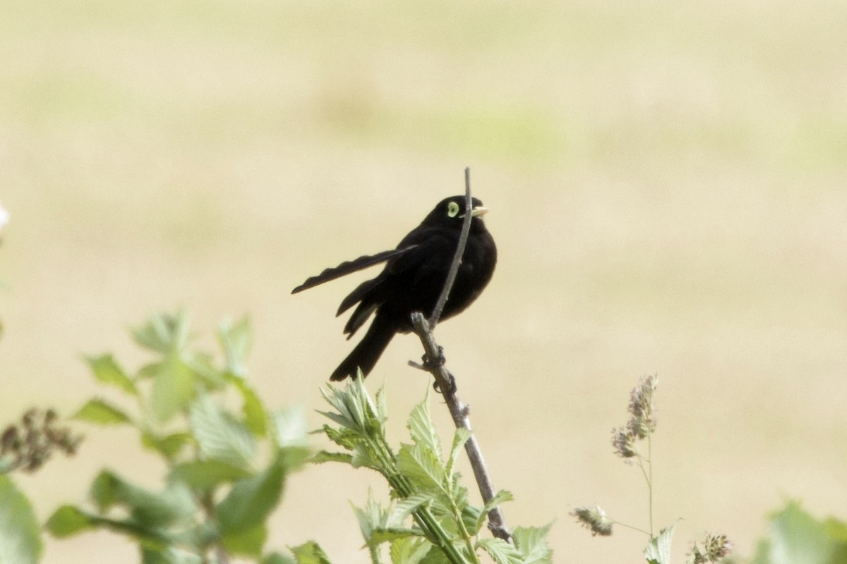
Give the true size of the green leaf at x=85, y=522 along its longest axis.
66 mm
